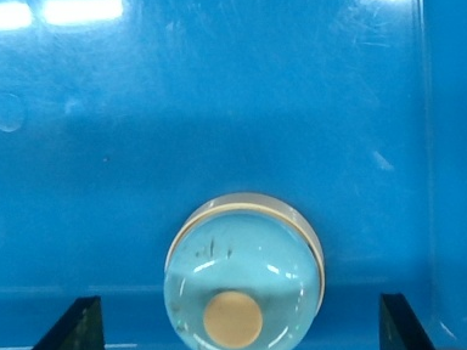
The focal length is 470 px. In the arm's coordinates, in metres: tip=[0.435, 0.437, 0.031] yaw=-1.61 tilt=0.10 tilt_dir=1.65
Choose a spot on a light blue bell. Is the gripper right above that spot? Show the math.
Light blue bell: pixel (245, 294)
Where the gripper would land: (240, 303)
Error right in the image ≈ 0.002 m
Error up in the image ≈ 0.005 m
Image right, in the arm's axes = (cos(yaw), sin(yaw)) = (cos(-1.61), sin(-1.61)) = (-0.039, -0.999)
Image up, in the arm's axes = (-sin(yaw), cos(yaw)) = (0.999, -0.039)
Move = error right × image right + error up × image up = 0.002 × (-0.039, -0.999) + 0.005 × (0.999, -0.039) = (0.005, -0.002) m
New position = tip + move = (0.435, 0.437) + (0.005, -0.002) = (0.440, 0.435) m
Length of the move = √(0.005² + (-0.002)²) = 0.005 m
Lined up (within 0.02 m)? 0.005 < 0.02, so yes
